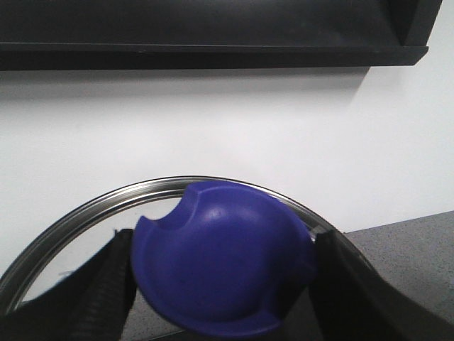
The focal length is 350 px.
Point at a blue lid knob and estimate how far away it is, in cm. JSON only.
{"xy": [223, 266], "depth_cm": 11.3}
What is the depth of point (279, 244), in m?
0.117
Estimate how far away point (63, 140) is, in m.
0.367
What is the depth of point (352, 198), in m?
0.576
